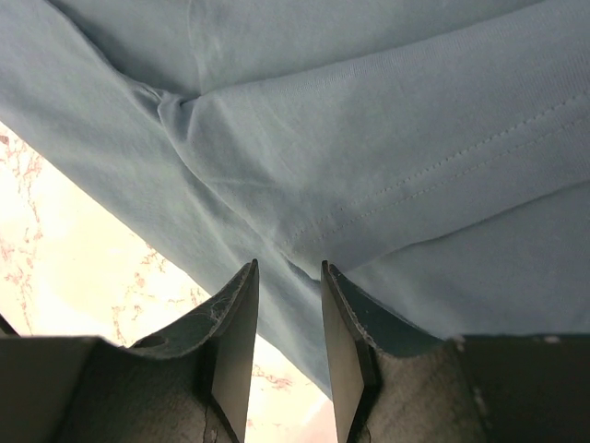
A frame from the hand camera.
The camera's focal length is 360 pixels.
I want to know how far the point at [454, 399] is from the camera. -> 3.5 centimetres
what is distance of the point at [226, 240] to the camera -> 21.3 centimetres
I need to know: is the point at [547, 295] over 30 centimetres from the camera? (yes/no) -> no
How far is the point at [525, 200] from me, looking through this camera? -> 12.6 centimetres
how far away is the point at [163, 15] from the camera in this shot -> 18.4 centimetres
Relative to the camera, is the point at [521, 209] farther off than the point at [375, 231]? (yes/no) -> no
